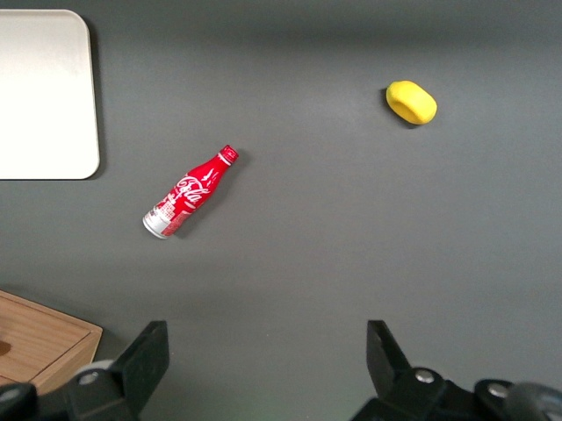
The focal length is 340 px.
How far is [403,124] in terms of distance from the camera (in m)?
0.56

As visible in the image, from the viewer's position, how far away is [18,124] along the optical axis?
56.9 centimetres

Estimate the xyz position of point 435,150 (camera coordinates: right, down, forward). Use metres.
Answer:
(0.253, -0.102, 0.564)

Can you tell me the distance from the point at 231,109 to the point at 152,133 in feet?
0.46

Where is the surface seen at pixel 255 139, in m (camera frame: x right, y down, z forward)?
(-0.050, -0.120, 0.569)

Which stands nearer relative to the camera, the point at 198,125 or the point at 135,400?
the point at 135,400

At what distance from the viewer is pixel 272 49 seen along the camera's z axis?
1.802 ft

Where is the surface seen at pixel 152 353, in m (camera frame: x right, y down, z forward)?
(-0.049, 0.053, 0.125)

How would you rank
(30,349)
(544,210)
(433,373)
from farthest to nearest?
(544,210) → (30,349) → (433,373)

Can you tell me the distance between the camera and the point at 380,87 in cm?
55.1

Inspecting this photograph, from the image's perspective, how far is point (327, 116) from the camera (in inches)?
22.07

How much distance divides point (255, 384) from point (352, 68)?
1.927 feet

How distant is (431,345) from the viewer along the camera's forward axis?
2.026 ft

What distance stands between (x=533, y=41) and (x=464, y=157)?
20.6 centimetres

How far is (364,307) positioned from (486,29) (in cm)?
50.2

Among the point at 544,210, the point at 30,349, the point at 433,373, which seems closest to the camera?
the point at 433,373

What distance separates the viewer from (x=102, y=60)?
55.6 cm

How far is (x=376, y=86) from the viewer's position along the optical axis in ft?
1.81

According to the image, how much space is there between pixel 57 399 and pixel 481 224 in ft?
2.08

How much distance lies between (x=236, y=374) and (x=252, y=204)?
1.048ft

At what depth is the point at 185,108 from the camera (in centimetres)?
56.3

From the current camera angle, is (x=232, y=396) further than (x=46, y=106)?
Yes
